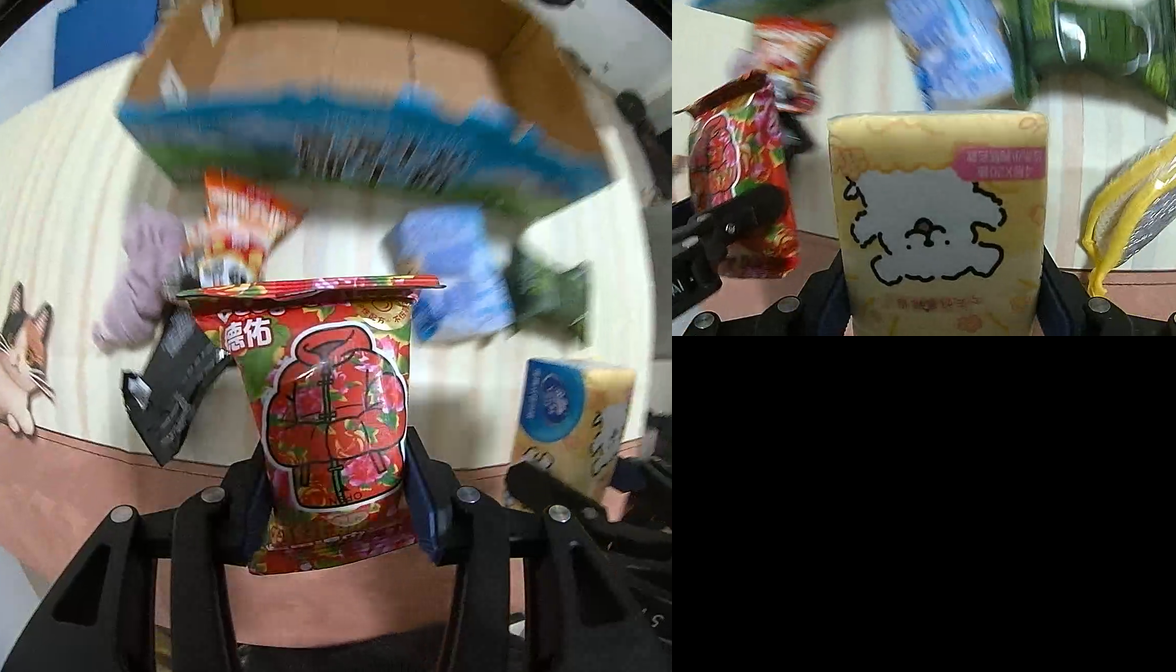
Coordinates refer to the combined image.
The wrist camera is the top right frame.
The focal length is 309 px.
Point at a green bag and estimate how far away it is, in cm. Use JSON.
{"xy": [1100, 46], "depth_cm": 14.2}
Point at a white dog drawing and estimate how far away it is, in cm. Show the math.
Pixel: (940, 230)
Edge pixels: (851, 230), (1006, 217)
Apparent size = sqrt((1006 - 851)^2 + (230 - 217)^2) = 156 px
Real size ≈ 4.5 cm
Distance from the camera = focal length * real size / apparent size = 309 * 4.5 / 156 = 8.9 cm
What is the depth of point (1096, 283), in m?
0.16
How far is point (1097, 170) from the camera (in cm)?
16.7
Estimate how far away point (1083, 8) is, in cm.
14.2
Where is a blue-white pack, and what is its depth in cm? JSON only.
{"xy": [955, 41], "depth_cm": 16.3}
